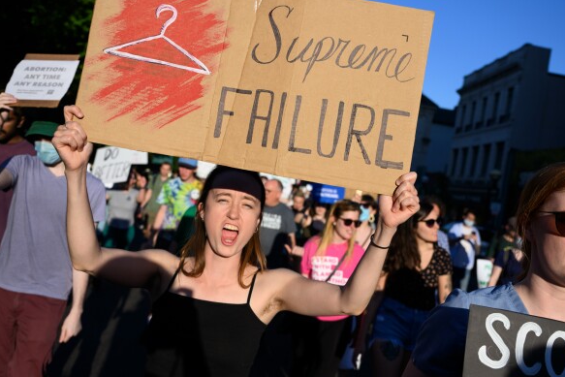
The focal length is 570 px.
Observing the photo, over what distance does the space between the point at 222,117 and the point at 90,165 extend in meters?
9.01

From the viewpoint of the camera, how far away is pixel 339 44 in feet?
7.16

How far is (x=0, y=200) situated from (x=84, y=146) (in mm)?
2317

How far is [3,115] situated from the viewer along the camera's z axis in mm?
3103

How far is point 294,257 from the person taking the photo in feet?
24.2

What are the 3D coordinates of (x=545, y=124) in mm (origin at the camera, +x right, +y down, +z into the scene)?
(15609, -3805, 33329)

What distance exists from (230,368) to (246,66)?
121 cm

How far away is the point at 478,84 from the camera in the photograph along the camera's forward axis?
40589 mm

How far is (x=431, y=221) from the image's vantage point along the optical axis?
15.4 feet

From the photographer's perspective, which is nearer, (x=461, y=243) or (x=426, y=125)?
(x=461, y=243)

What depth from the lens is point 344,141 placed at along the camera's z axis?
2162mm

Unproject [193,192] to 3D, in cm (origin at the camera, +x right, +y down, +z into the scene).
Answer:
(-116, 5, 747)

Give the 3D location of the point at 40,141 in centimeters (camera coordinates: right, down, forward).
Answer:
(-167, -32, 398)

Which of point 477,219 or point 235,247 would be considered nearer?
point 235,247

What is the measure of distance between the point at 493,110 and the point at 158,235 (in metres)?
34.3

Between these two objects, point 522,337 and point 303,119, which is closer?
point 522,337

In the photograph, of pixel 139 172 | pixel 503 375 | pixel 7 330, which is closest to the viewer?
pixel 503 375

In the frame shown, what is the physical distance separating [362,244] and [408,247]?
134cm

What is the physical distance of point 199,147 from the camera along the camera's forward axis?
7.28ft

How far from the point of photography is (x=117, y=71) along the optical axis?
2245 mm

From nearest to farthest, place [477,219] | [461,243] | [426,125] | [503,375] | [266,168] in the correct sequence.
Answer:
[503,375] < [266,168] < [461,243] < [477,219] < [426,125]

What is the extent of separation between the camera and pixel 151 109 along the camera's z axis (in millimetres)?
2231

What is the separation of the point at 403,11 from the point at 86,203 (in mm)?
1445
